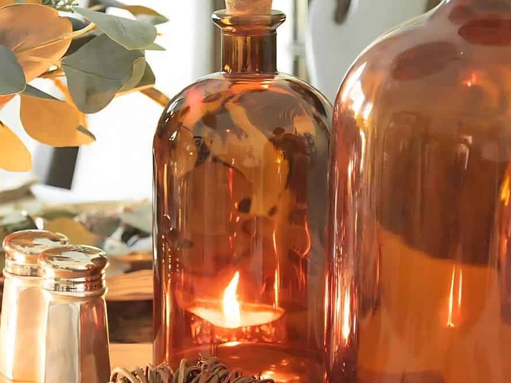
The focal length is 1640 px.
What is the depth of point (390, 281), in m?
0.89
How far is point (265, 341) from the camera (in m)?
1.08
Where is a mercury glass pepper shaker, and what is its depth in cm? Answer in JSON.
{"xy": [73, 324], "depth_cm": 105.7}
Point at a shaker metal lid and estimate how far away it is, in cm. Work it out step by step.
Pixel: (72, 262)
Edge pixels: (38, 263), (107, 260)
Span in pixels = √((107 − 38)² + (263 − 260)²) = 69 px
Physical span ≈ 4.4 cm
Distance = focal length × physical span ÷ span in pixels = 1640 × 4.4 ÷ 69 = 104.6 cm
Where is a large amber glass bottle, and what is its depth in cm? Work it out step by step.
Pixel: (243, 213)
Edge pixels: (243, 0), (243, 368)
Span in pixels = 368 − 0 = 368 px
Physical span ≈ 24.1 cm
Distance = focal length × physical span ÷ span in pixels = 1640 × 24.1 ÷ 368 = 107.4 cm
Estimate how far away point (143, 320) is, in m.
1.26
